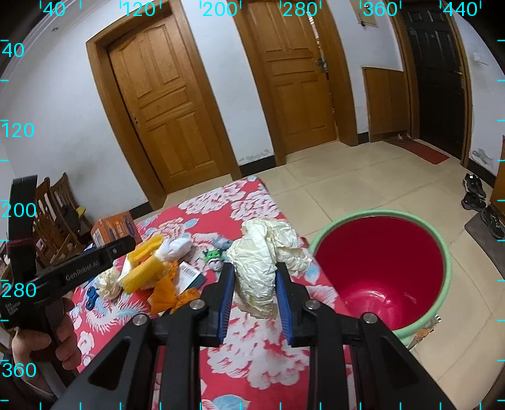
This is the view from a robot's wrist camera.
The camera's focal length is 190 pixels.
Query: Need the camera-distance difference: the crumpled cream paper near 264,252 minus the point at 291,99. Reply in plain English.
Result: Just about -5 feet.
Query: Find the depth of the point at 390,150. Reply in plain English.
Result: The camera is 5 feet from the point at 390,150.
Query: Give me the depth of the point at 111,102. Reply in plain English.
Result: Somewhere near 4 feet.
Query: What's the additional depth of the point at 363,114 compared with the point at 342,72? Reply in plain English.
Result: Just about 1 foot.
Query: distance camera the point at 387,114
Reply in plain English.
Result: The camera is 5 feet from the point at 387,114.
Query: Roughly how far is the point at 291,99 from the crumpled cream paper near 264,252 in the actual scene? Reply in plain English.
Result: 7 feet or so.
